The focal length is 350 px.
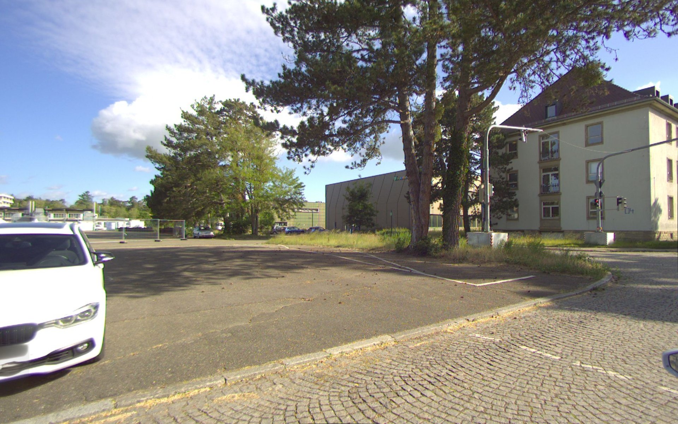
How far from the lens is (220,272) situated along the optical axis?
925 cm

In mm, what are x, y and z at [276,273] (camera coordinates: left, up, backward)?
(1746, -1524, -9338)

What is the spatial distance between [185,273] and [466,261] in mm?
8975

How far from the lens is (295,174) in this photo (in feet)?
137

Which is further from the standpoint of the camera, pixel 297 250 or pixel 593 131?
pixel 593 131

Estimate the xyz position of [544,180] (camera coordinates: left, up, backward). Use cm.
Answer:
(-2328, 377, -3985)

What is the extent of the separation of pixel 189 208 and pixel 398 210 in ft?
104

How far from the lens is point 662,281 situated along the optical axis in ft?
29.7

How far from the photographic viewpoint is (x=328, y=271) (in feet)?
32.6

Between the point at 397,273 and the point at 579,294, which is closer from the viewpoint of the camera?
the point at 579,294

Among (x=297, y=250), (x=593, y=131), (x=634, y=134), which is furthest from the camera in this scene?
(x=593, y=131)

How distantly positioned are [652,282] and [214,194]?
1894 inches

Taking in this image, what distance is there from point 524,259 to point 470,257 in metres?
1.78

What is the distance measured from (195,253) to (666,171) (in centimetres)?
4299

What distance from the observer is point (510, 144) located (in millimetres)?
44804

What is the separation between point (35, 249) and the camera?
563cm

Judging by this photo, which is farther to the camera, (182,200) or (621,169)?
(182,200)

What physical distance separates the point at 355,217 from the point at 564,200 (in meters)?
23.0

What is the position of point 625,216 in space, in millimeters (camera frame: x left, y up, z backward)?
(-26032, -176, -31828)

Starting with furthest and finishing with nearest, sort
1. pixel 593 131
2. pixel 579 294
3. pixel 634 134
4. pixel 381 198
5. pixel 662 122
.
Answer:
pixel 381 198
pixel 593 131
pixel 662 122
pixel 634 134
pixel 579 294

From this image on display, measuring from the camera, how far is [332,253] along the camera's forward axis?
1417cm

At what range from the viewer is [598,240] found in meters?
25.2

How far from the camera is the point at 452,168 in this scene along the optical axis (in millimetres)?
15310
